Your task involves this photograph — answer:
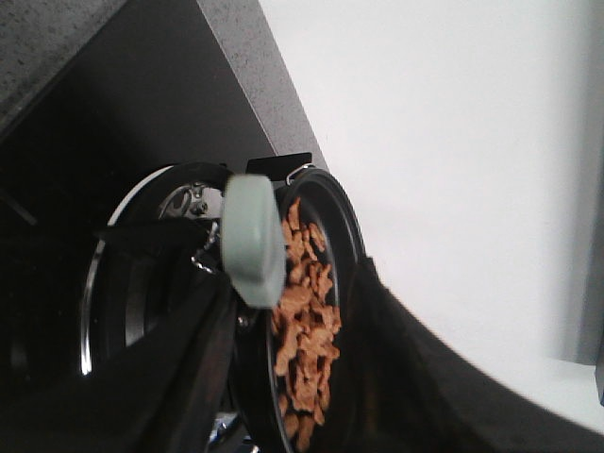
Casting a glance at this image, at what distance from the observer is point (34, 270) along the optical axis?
0.188 m

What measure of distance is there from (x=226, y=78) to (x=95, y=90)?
12.9 centimetres

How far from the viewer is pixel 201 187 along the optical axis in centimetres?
28.3

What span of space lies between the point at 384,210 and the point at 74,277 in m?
0.433

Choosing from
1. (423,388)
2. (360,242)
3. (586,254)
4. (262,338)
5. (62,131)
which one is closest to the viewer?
(423,388)

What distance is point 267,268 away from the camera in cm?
13.0

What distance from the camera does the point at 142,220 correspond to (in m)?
0.230

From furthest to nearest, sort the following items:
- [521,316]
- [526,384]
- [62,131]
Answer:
[526,384] → [521,316] → [62,131]

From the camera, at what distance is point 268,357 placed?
0.186 metres

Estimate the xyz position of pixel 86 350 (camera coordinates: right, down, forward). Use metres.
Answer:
(-0.093, 0.063, 0.201)

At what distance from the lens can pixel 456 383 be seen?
0.238 ft

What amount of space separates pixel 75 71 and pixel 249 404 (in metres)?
0.168

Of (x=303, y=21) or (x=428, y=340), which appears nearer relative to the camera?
(x=428, y=340)

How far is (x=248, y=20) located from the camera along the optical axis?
38.6cm

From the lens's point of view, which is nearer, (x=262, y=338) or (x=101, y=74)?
(x=262, y=338)

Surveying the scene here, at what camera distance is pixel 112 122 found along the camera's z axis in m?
0.235

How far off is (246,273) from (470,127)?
0.392m

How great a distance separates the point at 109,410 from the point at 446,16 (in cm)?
39.5

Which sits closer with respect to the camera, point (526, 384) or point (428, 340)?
point (428, 340)

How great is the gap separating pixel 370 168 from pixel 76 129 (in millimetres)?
367

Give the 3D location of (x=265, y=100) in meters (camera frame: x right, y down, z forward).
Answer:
(-0.032, -0.091, 0.403)

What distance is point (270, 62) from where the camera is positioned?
41.7cm

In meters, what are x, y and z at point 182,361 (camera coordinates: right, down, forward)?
(-0.020, 0.026, 0.079)
